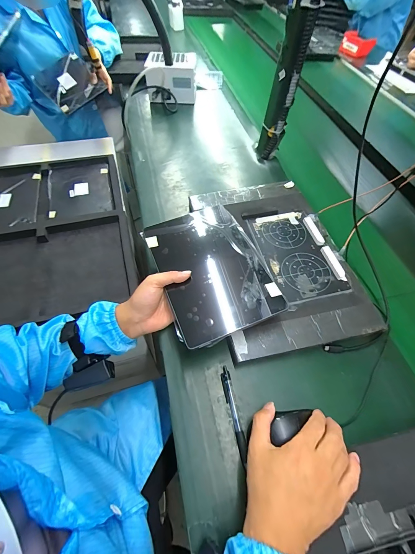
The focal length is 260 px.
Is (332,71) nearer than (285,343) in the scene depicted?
No

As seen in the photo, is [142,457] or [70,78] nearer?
[142,457]

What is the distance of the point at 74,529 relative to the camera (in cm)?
26.1

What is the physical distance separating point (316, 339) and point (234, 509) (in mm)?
255

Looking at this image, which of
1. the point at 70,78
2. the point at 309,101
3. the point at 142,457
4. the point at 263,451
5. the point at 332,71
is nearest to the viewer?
the point at 263,451

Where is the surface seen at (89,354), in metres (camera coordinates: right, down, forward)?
(-0.186, 0.122, 0.404)

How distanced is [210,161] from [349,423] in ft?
2.16

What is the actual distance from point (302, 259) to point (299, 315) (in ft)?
0.39

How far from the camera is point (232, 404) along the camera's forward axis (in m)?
0.38

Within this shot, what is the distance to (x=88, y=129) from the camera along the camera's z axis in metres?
1.06

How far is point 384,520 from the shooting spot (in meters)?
0.30

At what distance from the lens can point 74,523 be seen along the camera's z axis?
0.26m

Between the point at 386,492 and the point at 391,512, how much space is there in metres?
0.02

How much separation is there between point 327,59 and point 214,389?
5.008ft

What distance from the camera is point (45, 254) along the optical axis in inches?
25.10

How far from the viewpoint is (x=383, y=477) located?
1.051 feet

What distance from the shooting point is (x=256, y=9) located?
1590 millimetres

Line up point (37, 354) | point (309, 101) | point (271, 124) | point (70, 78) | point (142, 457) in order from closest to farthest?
1. point (37, 354)
2. point (142, 457)
3. point (271, 124)
4. point (70, 78)
5. point (309, 101)

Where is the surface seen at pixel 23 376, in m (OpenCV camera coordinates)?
(-0.258, 0.139, 0.361)

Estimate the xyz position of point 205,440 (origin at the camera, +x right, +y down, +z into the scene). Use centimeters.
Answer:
(-0.3, 22.9, 36.1)

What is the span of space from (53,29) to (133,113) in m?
0.36

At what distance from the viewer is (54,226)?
658 mm

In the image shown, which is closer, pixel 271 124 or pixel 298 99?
pixel 271 124
